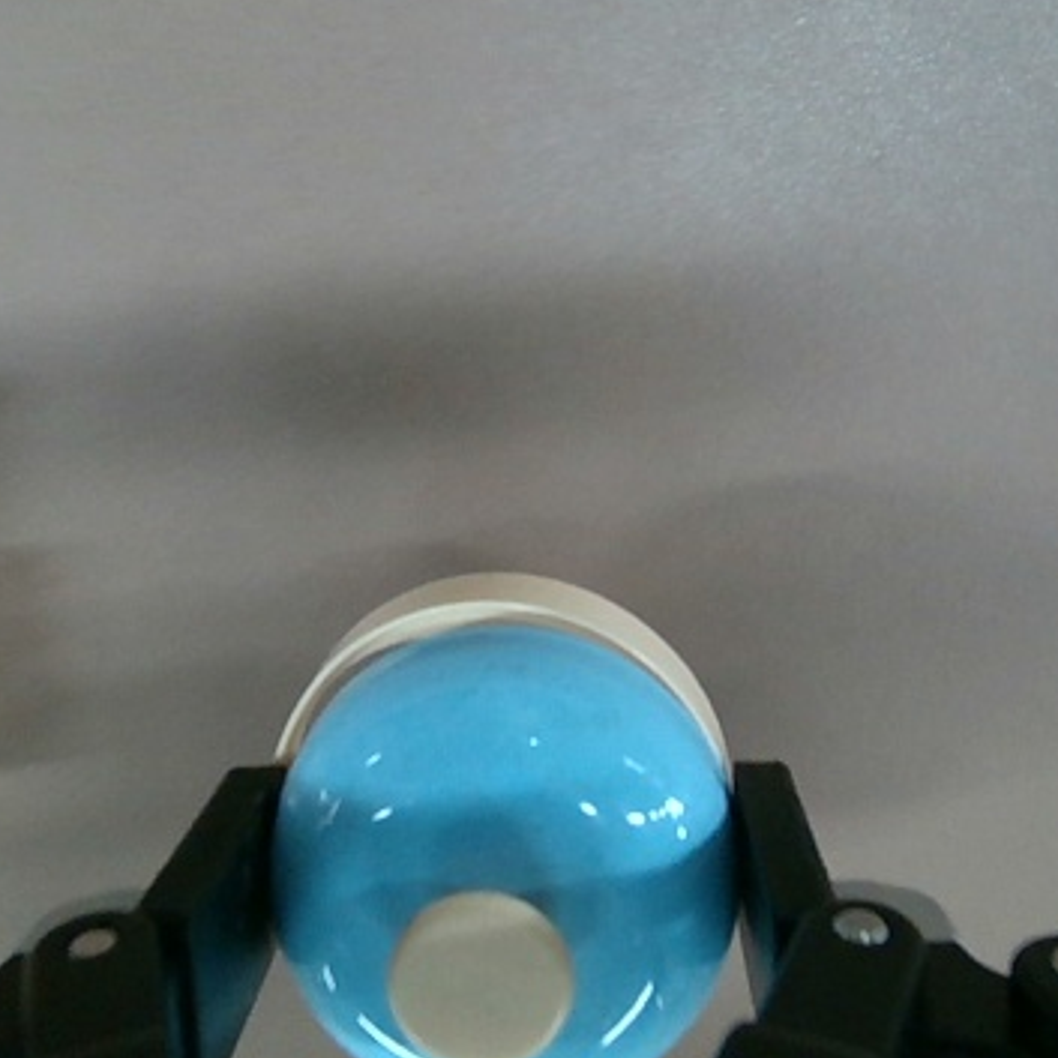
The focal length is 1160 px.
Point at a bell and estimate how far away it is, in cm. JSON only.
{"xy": [502, 852], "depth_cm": 12.6}
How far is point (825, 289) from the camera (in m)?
0.204
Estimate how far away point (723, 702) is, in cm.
21.7
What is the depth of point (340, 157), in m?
0.205
